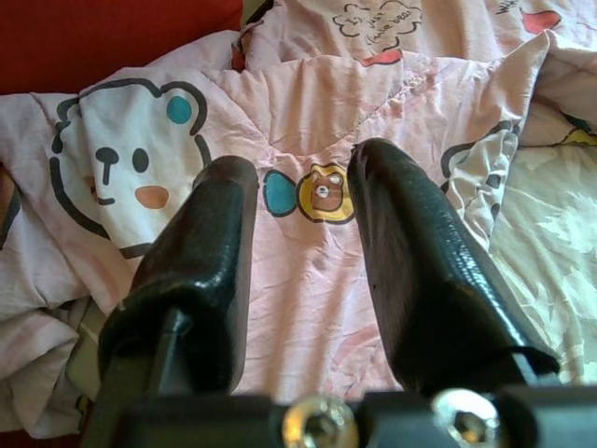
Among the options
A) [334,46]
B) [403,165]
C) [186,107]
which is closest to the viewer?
[403,165]

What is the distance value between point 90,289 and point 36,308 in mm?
45

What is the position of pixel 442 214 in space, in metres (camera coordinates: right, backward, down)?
(0.027, -0.068, -0.001)

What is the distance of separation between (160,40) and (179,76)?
138mm

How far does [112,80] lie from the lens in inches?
15.51

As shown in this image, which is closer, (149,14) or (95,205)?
(95,205)

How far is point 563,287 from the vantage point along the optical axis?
14.42 inches

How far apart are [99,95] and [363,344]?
354 millimetres

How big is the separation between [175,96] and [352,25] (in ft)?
1.138

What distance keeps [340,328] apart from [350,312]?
1.7 cm

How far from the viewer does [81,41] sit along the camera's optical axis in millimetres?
402

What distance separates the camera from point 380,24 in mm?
591

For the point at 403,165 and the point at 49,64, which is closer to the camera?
the point at 403,165

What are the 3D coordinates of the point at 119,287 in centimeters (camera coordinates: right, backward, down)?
(-15.7, -33.6, 5.9)

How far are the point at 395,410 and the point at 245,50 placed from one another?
57.6 centimetres

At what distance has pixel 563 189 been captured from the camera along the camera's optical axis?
0.429m

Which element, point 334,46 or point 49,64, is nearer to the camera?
point 49,64

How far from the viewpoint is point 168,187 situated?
0.360m

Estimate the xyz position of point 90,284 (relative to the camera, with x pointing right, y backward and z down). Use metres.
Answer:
(-0.183, -0.335, 0.056)

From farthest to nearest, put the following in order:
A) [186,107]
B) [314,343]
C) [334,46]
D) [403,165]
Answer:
[334,46], [186,107], [314,343], [403,165]

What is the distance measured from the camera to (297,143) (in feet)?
1.343

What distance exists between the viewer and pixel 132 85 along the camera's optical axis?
1.271ft

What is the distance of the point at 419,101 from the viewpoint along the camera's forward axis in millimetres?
436
